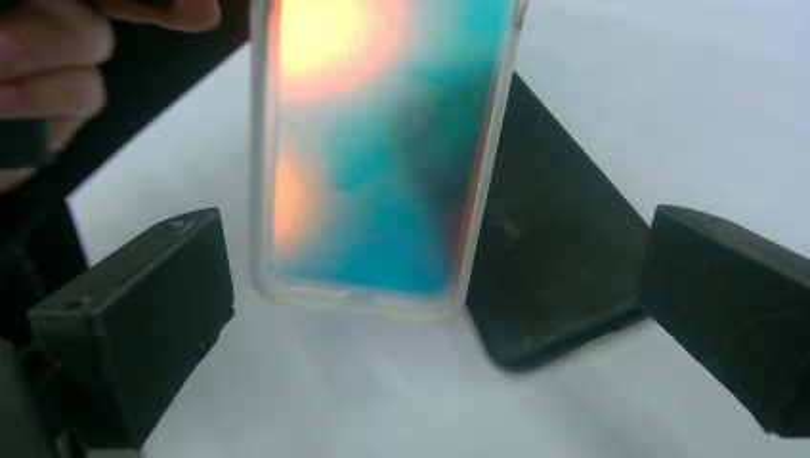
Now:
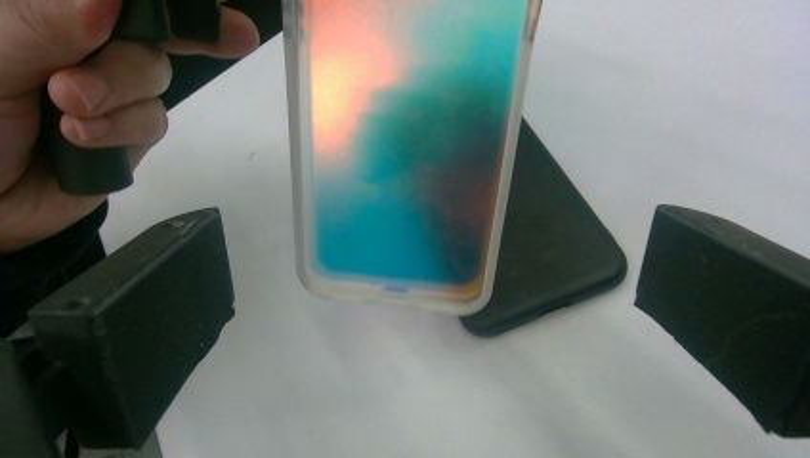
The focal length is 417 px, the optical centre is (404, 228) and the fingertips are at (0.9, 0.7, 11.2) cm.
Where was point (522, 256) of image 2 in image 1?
[556, 273]
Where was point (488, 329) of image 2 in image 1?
[522, 362]
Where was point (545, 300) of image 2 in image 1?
[588, 325]
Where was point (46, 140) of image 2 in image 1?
out of view
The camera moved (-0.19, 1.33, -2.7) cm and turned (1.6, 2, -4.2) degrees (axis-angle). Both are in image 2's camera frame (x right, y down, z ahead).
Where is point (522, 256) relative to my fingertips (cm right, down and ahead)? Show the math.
Match in image 1: (556, 273)
Lens distortion: small
With the camera's turn undone = (556, 273) rotated by (-1.6, -2, 4.2) degrees = (536, 295)
Disparity in y = 295 − 256 = 39 px
Pixels from centre = 295 − 228 = 67 px
Depth = (focal length × move down − pixels from centre × move ahead) ÷ disparity = (417 × 1.33 − 67 × (-2.7)) ÷ 39 = (554.61 − (-180.9)) ÷ 39 = 735.51 ÷ 39 = 18.9 cm
Right of the camera = (x − centre x) × depth ÷ focal length = (522 − 404) × 18.9 ÷ 417 = 5.3 cm
Down from the camera = (y − centre y) × depth ÷ focal length = (256 − 228) × 18.9 ÷ 417 = 1.3 cm
From the fingertips = (right, down, depth) − fingertips = (5.3, 1.3, 18.9) − (0.9, 0.7, 11.2) = (4.4, 0.6, 7.7) cm
Is that point where the fingertips would close? no
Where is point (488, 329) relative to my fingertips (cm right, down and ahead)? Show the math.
Match in image 1: (522, 362)
Lens distortion: small
With the camera's turn undone = (522, 362) rotated by (-1.6, -2, 4.2) degrees = (497, 382)
Disparity in y = 382 − 329 = 53 px
Pixels from centre = 382 − 228 = 154 px
Depth = (focal length × move down − pixels from centre × move ahead) ÷ disparity = (417 × 1.33 − 154 × (-2.7)) ÷ 53 = (554.61 − (-415.8)) ÷ 53 = 970.41 ÷ 53 = 18.3 cm
Right of the camera = (x − centre x) × depth ÷ focal length = (488 − 404) × 18.3 ÷ 417 = 3.7 cm
Down from the camera = (y − centre y) × depth ÷ focal length = (329 − 228) × 18.3 ÷ 417 = 4.4 cm
From the fingertips = (right, down, depth) − fingertips = (3.7, 4.4, 18.3) − (0.9, 0.7, 11.2) = (2.8, 3.7, 7.1) cm
Is that point where the fingertips would close? no
